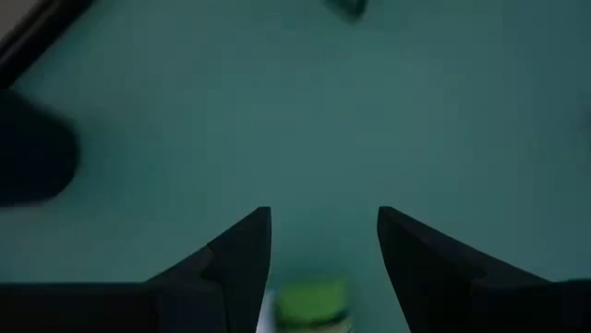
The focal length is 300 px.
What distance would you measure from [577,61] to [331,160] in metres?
0.199

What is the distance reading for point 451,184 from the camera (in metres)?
0.221

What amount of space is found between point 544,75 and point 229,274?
27.4 cm

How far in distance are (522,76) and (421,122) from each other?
8.4 centimetres

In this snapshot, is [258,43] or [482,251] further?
[258,43]

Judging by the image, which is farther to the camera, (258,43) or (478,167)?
(258,43)

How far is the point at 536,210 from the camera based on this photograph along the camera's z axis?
21.3cm

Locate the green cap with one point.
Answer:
(314, 303)

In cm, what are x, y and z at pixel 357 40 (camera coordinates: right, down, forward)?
(4.9, -10.5, 24.3)

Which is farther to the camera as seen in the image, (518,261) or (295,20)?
(295,20)

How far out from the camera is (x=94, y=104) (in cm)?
26.1

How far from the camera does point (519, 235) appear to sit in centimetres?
21.2

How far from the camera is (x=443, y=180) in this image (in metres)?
0.222

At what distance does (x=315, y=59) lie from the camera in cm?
24.4

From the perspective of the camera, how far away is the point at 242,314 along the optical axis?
71 mm

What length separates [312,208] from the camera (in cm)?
23.0

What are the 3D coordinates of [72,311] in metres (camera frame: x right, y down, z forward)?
(-0.027, 0.017, 0.035)

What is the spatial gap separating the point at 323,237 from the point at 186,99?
16.1 centimetres
